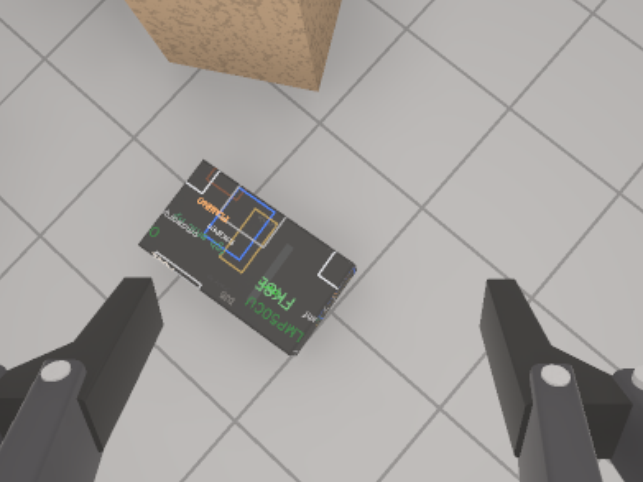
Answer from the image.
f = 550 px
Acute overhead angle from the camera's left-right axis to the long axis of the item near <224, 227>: 36 degrees
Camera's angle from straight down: 12 degrees
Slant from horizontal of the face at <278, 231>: 0 degrees
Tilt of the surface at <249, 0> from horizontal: 90 degrees
